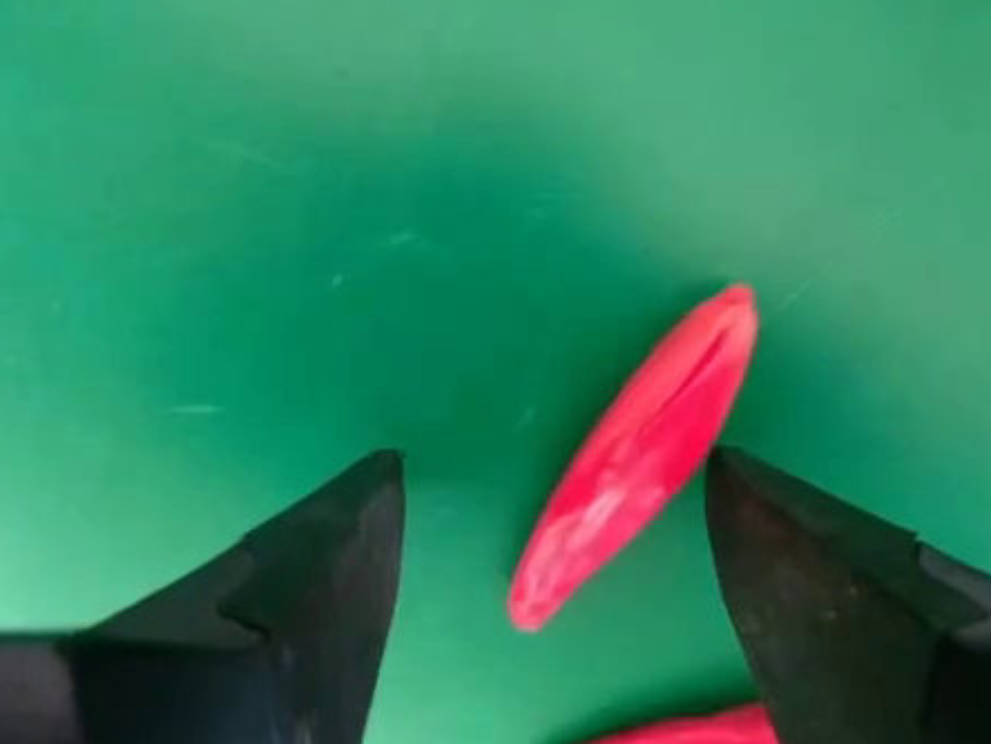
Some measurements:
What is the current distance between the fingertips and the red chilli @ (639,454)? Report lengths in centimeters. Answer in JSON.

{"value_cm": 1.3}

